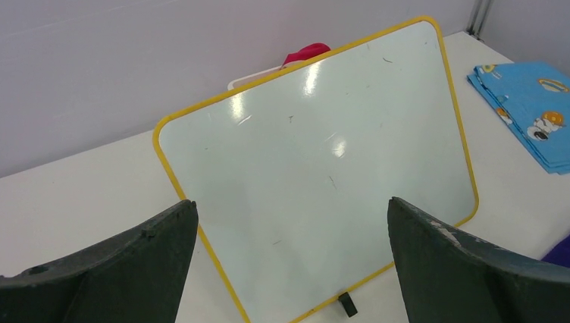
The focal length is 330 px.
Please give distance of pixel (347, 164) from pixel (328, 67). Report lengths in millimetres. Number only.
111

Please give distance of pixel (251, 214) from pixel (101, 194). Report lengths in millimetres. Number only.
371

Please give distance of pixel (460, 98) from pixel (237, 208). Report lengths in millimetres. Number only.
538

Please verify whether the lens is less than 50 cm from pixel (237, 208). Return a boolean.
true

